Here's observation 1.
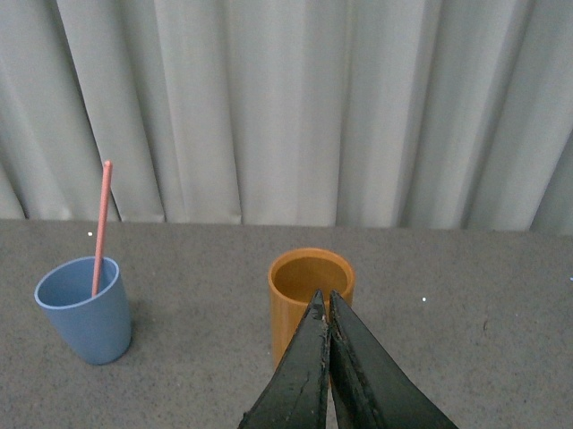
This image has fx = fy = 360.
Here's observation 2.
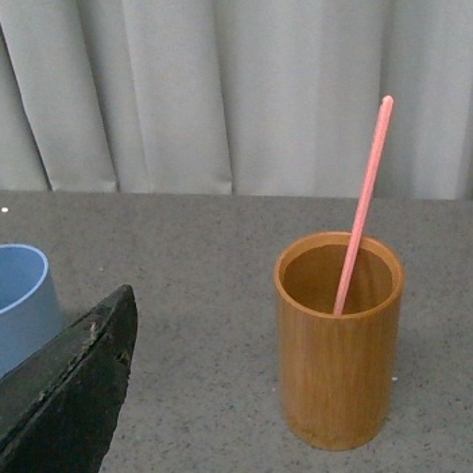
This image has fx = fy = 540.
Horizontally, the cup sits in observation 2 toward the right.
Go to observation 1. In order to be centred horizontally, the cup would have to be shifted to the right.
